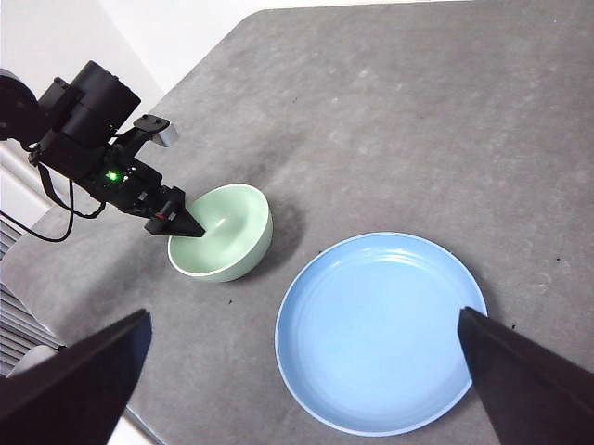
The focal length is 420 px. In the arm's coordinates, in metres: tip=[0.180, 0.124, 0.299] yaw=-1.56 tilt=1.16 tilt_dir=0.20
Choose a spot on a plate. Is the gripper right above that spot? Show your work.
Plate: pixel (380, 335)
Spot straight below the gripper: below the image
Offset right in the image ~ -0.031 m
Offset up in the image ~ 0.132 m
Image right, in the arm's axes = (cos(yaw), sin(yaw)) = (cos(-1.56), sin(-1.56)) = (0.011, -1.000)
Image up, in the arm's axes = (-sin(yaw), cos(yaw)) = (1.000, 0.011)
Move = offset right * image right + offset up * image up = -0.031 * (0.011, -1.000) + 0.132 * (1.000, 0.011) = (0.132, 0.032) m
Goal = tip + move = (0.180, 0.124) + (0.132, 0.032) = (0.312, 0.156) m
Distance to move = sqrt(0.132**2 + 0.032**2) = 0.136 m
Lined up (within 0.02 m)? 0.136 >= 0.02, so no
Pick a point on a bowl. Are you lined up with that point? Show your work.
Bowl: pixel (227, 236)
Spot straight below the gripper: below the image
Offset right in the image ~ -0.213 m
Offset up in the image ~ 0.303 m
Image right, in the arm's axes = (cos(yaw), sin(yaw)) = (cos(-1.56), sin(-1.56)) = (0.011, -1.000)
Image up, in the arm's axes = (-sin(yaw), cos(yaw)) = (1.000, 0.011)
Move = offset right * image right + offset up * image up = -0.213 * (0.011, -1.000) + 0.303 * (1.000, 0.011) = (0.301, 0.216) m
Goal = tip + move = (0.180, 0.124) + (0.301, 0.216) = (0.481, 0.340) m
Distance to move = sqrt(0.301**2 + 0.216**2) = 0.370 m
Lined up (within 0.02 m)? 0.370 >= 0.02, so no
